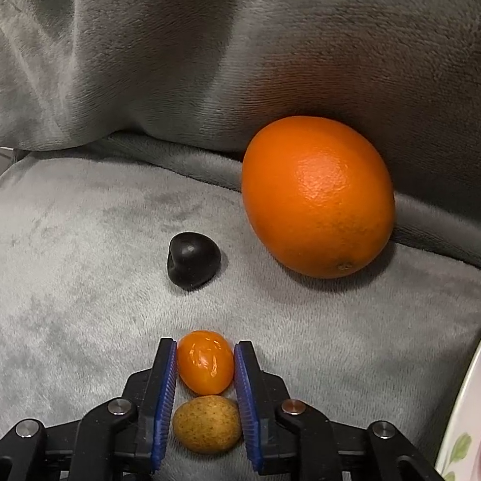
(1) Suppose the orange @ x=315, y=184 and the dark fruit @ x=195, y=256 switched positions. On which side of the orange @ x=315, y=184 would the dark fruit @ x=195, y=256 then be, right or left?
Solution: right
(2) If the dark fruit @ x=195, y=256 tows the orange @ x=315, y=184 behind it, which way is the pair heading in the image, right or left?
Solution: left
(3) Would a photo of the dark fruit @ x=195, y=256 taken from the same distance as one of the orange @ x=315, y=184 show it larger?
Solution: no
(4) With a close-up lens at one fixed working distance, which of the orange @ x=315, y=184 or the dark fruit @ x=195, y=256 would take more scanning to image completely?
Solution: the orange
